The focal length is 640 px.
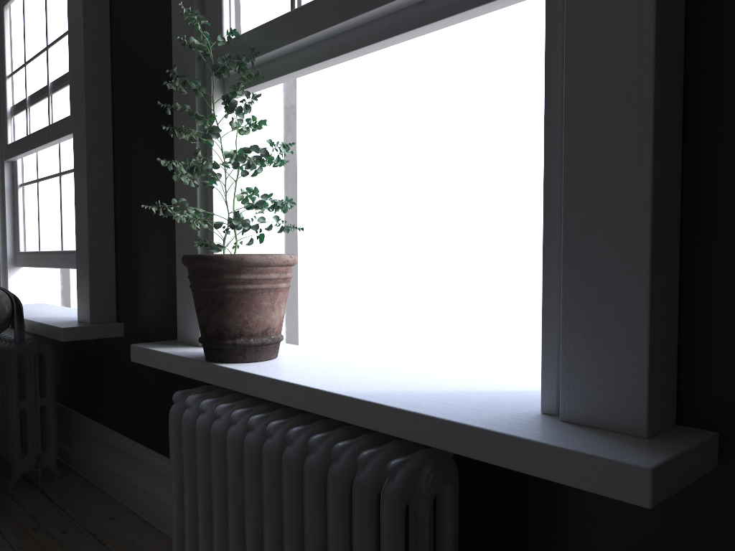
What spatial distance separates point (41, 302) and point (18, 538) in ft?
7.31

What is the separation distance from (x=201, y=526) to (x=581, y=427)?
121 cm

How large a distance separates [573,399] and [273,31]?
4.77ft

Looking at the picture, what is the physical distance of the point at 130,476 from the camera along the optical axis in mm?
3180

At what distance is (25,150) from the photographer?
13.0 feet

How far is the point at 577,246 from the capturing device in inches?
49.3

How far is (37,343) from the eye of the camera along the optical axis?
3.47 metres

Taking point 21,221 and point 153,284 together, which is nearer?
point 153,284

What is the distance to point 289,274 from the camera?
2.08m

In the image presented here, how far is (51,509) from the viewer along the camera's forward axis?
10.3ft

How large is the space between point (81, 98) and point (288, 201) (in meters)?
1.77

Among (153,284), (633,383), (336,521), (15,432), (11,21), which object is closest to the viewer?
(633,383)

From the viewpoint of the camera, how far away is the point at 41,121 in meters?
3.79

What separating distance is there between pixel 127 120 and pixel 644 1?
2.59 metres

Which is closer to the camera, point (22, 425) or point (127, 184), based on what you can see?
point (127, 184)

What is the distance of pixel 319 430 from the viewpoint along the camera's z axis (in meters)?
1.62

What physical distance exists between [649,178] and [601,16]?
33 centimetres

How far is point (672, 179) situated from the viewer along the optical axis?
1202 mm

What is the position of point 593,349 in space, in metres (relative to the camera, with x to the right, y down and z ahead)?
(0.44, 0.12, 1.24)

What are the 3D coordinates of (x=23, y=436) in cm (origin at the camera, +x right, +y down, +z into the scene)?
(-192, 83, 354)

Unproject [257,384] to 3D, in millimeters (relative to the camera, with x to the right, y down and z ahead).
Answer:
(-314, 274, 1815)

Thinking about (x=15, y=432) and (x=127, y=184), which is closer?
(x=127, y=184)

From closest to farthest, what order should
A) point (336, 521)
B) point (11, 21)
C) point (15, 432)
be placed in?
point (336, 521)
point (15, 432)
point (11, 21)
